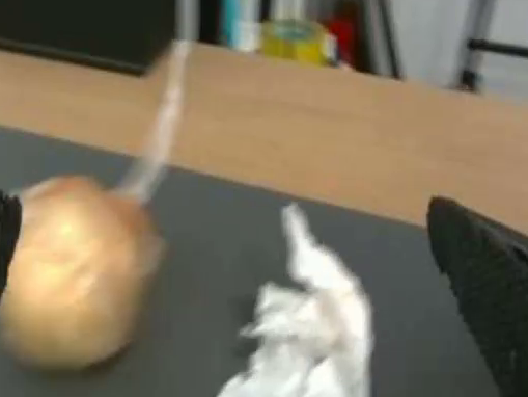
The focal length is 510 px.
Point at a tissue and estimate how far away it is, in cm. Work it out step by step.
Location: (303, 349)
Edge pixels: (254, 313), (371, 357)
Size in pixels = √((371 − 254)² + (357 − 313)²) = 125 px
Physical size ≈ 5.7 cm
Depth = focal length × physical size ÷ size in pixels = 510 × 5.7 ÷ 125 = 23.3 cm
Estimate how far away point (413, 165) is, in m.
0.42
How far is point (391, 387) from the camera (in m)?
0.26
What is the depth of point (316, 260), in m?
0.25
